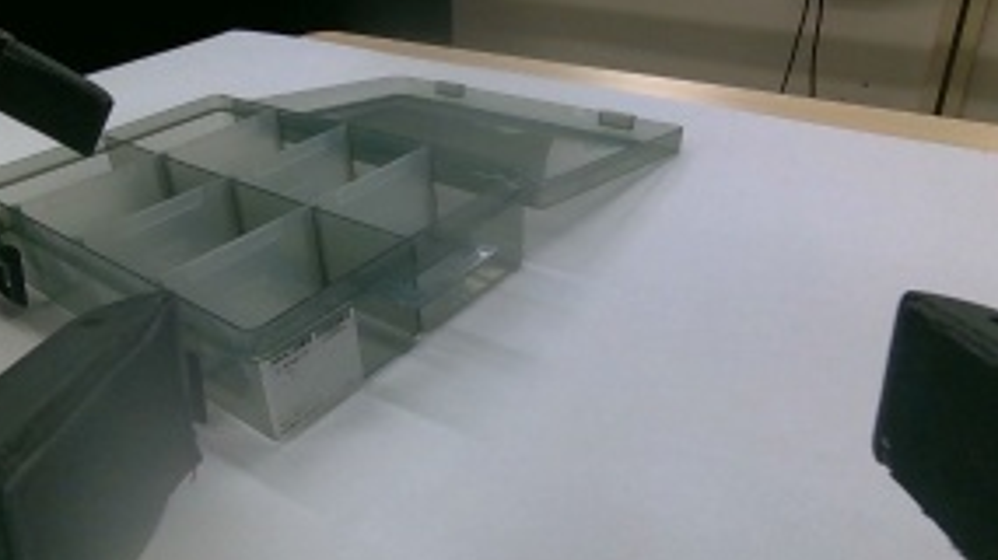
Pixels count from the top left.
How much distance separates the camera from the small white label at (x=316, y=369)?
22 cm
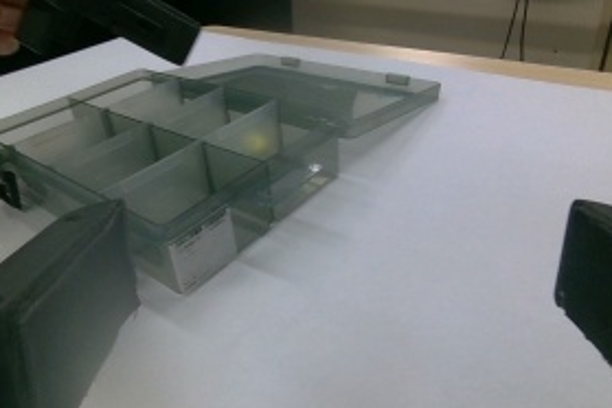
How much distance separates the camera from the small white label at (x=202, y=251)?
21 cm
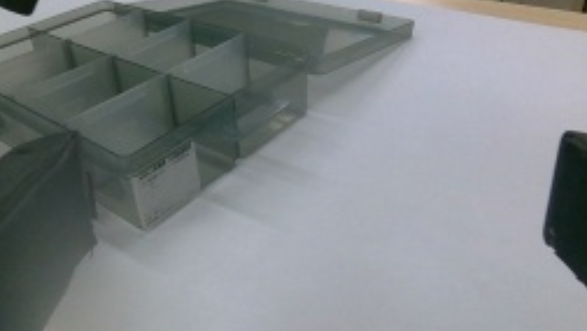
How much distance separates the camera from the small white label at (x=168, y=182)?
22 cm
